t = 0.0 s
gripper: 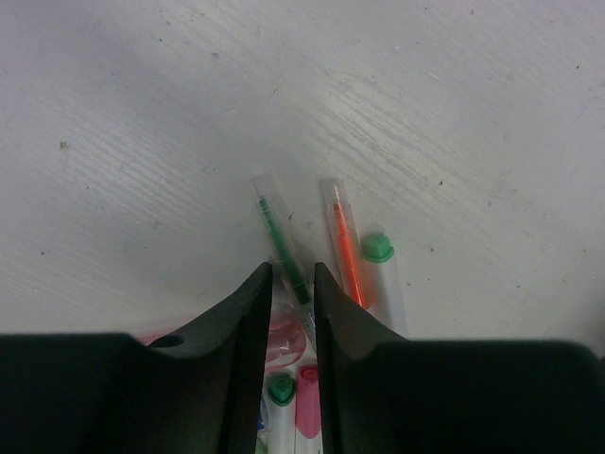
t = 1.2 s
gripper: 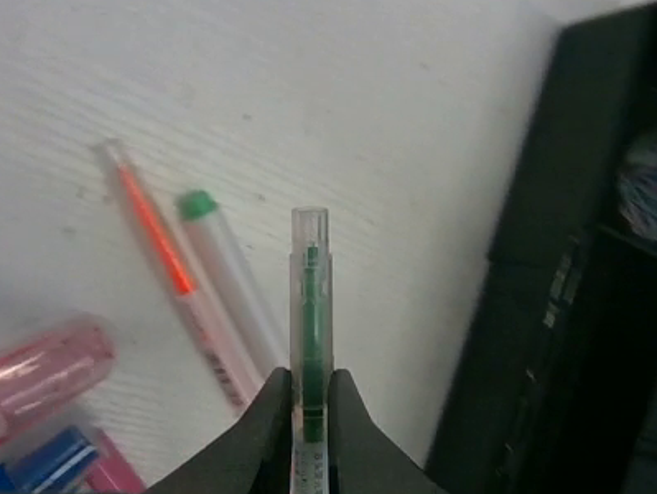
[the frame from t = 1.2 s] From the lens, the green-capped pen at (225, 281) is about 8.8 inches away.
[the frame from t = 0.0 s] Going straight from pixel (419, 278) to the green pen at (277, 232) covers 2.5 inches.
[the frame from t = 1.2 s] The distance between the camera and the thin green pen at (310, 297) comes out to 6.3 inches.
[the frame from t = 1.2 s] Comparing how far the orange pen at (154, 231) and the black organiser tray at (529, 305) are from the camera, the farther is the black organiser tray.
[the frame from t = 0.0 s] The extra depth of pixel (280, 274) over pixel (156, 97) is 0.9 inches.
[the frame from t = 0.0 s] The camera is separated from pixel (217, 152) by 5.4 inches.
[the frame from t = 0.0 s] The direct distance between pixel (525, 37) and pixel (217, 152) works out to 4.7 inches.
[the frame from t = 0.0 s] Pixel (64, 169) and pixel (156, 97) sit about 1.7 inches from each other.
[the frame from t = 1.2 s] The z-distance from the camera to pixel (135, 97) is 8.2 inches.
